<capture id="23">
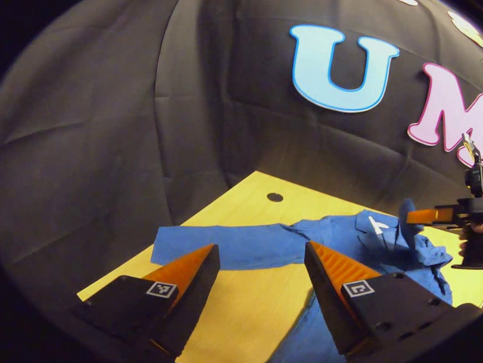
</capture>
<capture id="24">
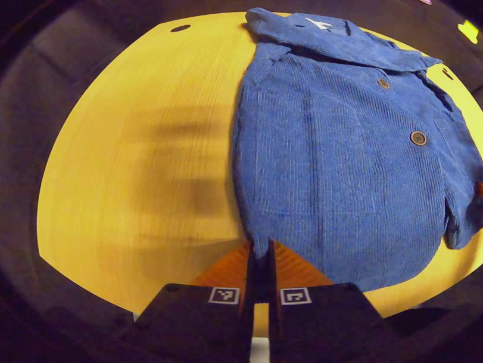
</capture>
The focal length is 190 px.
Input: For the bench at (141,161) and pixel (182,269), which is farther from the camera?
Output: The bench at (141,161)
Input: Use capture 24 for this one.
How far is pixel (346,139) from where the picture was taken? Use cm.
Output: 16.4 centimeters
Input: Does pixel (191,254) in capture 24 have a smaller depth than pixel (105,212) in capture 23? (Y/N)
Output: Y
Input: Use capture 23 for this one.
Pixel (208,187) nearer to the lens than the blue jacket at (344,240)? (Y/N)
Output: N
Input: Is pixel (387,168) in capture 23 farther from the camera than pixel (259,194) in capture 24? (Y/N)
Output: Y
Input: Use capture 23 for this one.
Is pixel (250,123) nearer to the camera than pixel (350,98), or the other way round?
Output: Pixel (350,98)
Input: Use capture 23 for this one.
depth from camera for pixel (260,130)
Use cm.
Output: 60.4 centimeters
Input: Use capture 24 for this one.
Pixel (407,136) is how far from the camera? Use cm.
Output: 15.5 centimeters
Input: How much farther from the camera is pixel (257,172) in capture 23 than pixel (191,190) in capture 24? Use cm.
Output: 52.4 centimeters
